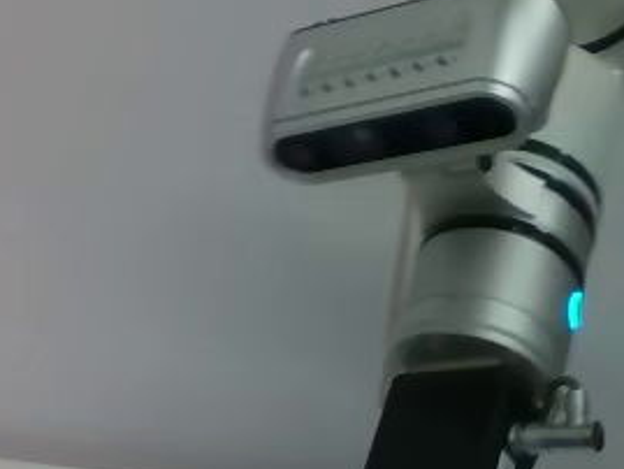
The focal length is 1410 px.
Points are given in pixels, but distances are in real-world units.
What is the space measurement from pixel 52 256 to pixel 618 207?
12.28 inches

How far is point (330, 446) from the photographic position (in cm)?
81.8

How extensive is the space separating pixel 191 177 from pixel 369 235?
10.2 centimetres

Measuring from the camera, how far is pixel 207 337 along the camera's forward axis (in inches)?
31.61

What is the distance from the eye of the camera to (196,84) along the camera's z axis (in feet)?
2.506

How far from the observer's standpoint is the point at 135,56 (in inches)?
29.95

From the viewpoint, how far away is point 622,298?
78.1 cm

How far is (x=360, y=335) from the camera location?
2.621 ft

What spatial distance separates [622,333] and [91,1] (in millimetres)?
339

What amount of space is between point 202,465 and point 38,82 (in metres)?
0.235

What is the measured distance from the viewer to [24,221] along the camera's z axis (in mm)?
788

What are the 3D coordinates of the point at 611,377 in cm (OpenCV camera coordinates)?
(17.1, 8.2, 79.4)

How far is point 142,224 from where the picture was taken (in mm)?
786

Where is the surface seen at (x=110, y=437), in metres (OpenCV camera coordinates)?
(-0.115, 0.117, 0.822)

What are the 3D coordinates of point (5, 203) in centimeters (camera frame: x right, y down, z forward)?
(-16.4, -1.6, 78.5)

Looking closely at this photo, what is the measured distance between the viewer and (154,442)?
822mm
